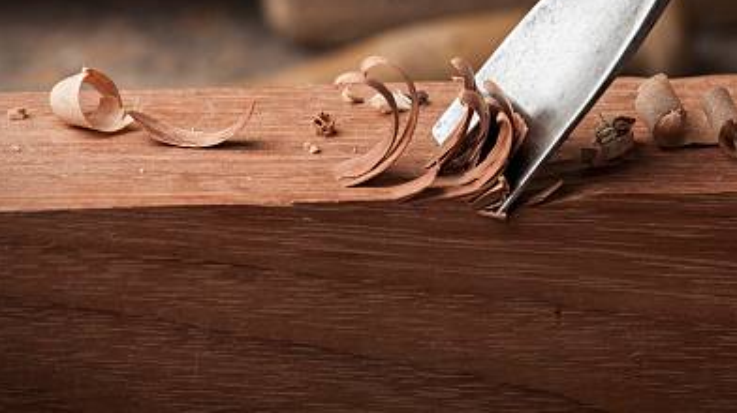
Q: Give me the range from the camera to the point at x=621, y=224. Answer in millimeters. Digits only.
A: 550
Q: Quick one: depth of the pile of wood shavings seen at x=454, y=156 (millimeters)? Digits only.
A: 553
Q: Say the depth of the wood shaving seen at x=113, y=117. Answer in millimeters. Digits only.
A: 575
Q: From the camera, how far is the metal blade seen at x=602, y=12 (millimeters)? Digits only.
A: 558
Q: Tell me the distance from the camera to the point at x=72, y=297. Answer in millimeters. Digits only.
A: 552
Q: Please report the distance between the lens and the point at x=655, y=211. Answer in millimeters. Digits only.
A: 550
